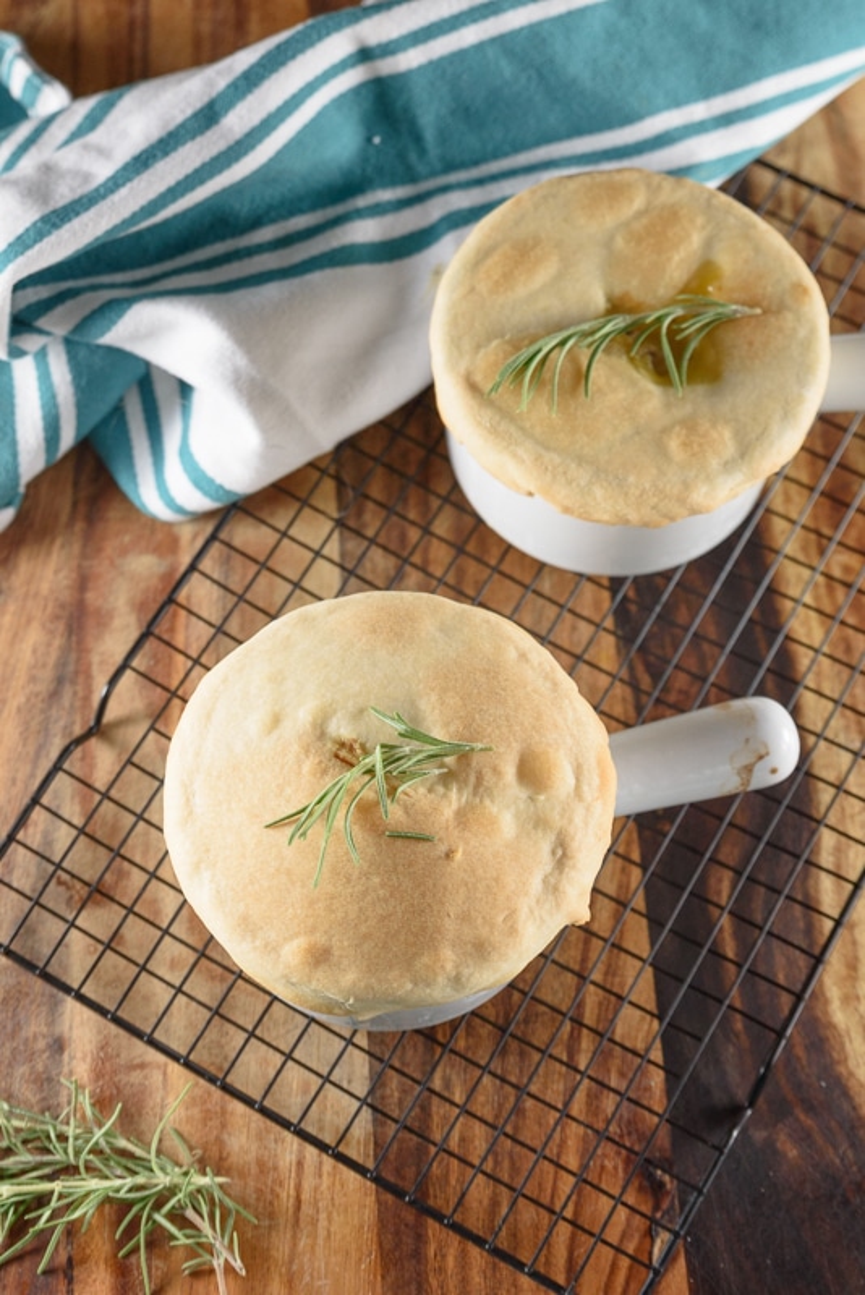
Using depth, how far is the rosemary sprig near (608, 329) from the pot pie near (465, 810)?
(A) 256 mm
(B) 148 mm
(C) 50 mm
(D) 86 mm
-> (B) 148 mm
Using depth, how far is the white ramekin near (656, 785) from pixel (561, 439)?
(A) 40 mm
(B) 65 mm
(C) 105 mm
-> (C) 105 mm
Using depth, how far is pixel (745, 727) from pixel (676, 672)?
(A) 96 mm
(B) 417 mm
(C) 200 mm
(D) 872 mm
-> (A) 96 mm
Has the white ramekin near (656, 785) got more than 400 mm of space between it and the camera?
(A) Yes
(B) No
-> (A) Yes
